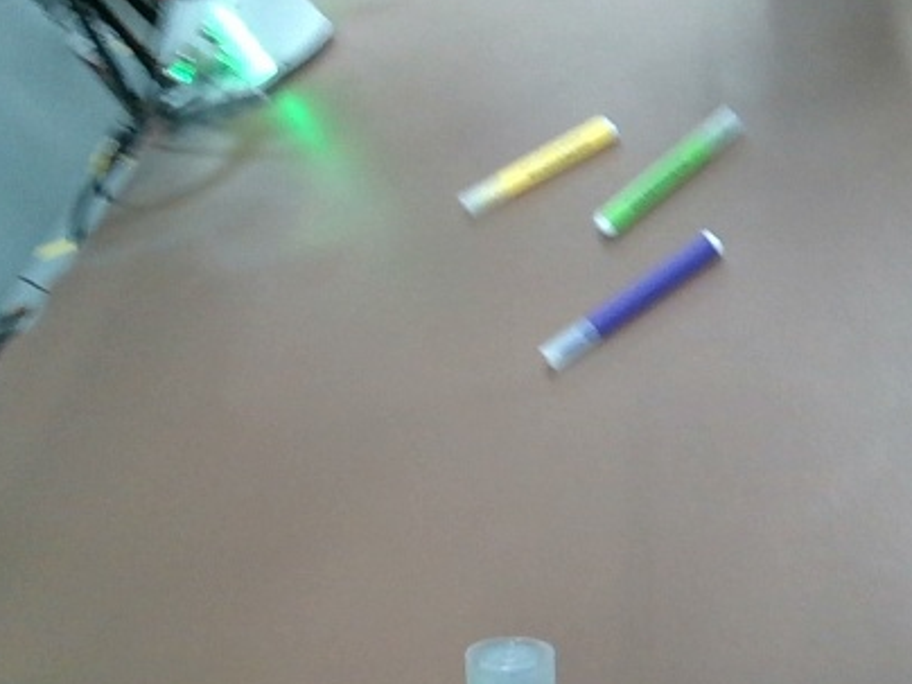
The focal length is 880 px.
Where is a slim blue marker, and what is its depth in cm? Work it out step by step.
Pixel: (599, 323)
Opposite edges: (548, 360), (717, 240)
Size in the image = √((717 - 548)² + (360 - 240)²) = 207 px
Real size ≈ 13.0 cm
Distance = focal length · real size / size in the image = 880 · 13.0 / 207 = 55.3 cm
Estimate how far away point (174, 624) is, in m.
0.532
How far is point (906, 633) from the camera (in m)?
0.365
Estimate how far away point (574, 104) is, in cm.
74.1
